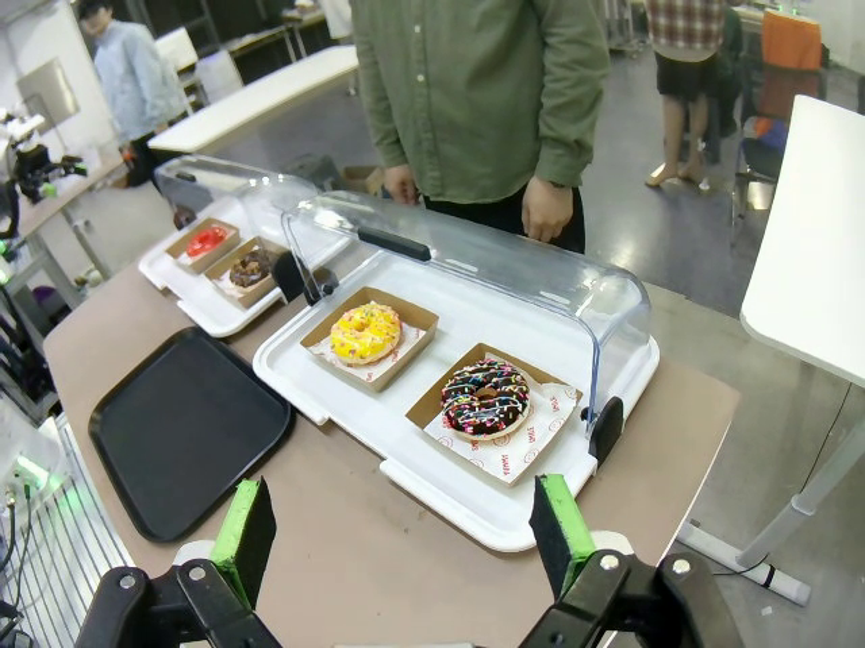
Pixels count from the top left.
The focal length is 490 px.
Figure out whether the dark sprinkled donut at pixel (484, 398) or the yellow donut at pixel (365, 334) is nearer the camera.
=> That would be the dark sprinkled donut.
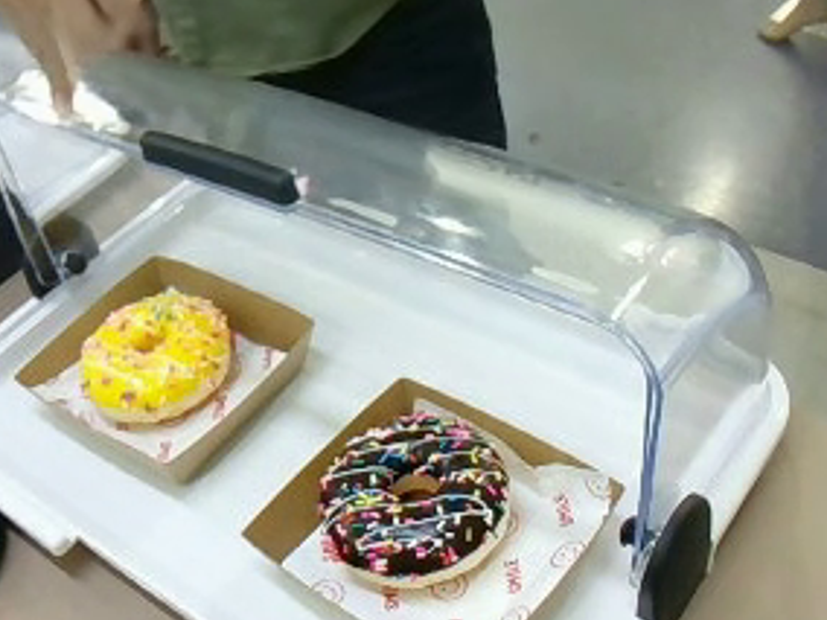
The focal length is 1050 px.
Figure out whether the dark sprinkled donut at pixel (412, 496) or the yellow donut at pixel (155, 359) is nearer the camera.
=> That would be the dark sprinkled donut.
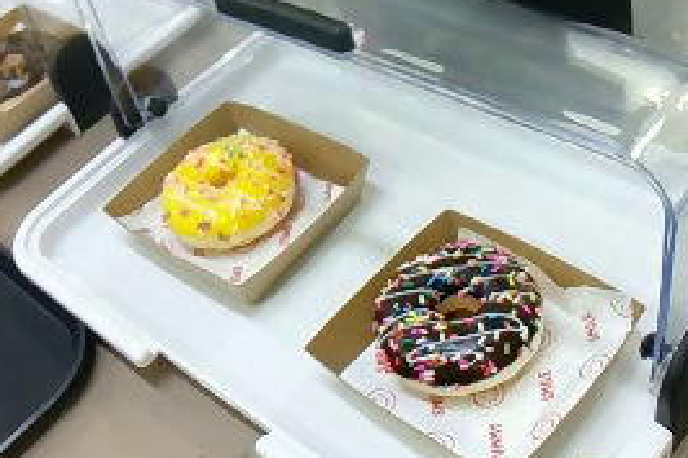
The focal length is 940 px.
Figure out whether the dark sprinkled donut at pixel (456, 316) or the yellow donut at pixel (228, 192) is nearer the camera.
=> That would be the dark sprinkled donut.
